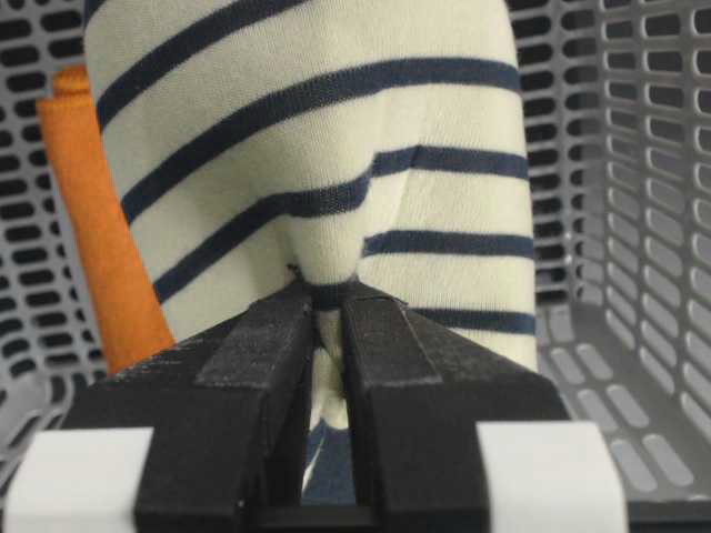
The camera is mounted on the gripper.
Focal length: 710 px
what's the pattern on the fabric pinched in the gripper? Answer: navy stripes on cream
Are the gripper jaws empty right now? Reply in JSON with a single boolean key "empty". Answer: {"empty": false}
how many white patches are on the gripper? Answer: two
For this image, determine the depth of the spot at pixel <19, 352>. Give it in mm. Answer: 440 mm
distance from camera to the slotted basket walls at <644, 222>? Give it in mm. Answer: 352 mm
